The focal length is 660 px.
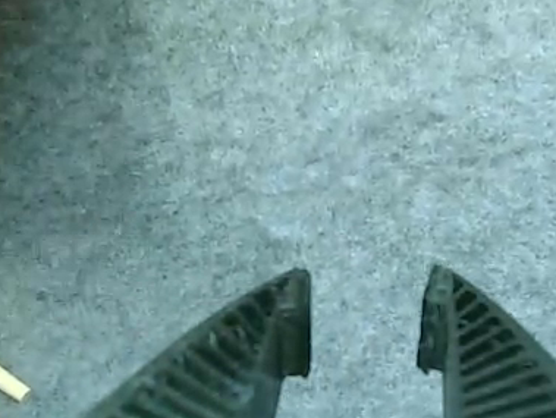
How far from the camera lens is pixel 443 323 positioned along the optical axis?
0.117 meters

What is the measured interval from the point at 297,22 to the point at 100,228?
9.3cm

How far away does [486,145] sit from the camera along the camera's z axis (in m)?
0.205

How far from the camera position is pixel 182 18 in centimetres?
22.9

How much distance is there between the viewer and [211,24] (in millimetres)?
227

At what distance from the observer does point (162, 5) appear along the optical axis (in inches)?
9.11

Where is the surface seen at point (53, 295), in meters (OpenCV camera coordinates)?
(-0.070, 0.027, 0.219)

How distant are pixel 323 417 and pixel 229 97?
0.105 m

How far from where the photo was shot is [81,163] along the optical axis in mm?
226

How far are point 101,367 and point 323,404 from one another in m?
0.069

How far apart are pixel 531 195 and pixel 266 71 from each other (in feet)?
0.314

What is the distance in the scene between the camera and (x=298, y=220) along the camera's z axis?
0.211 metres

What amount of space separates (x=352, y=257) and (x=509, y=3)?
10.0 cm

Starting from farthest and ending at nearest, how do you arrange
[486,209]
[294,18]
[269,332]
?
[294,18] > [486,209] > [269,332]

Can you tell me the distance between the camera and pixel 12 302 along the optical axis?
221mm

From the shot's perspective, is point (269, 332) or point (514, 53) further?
point (514, 53)

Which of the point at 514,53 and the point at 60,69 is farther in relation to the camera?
the point at 60,69

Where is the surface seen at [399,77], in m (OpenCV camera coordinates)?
(0.040, -0.044, 0.214)

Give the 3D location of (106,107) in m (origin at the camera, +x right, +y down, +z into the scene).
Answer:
(-0.057, -0.034, 0.228)

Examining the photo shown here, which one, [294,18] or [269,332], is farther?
[294,18]

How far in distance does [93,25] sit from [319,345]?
0.133 meters

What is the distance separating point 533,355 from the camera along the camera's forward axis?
102 millimetres

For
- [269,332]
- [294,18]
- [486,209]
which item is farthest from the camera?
[294,18]
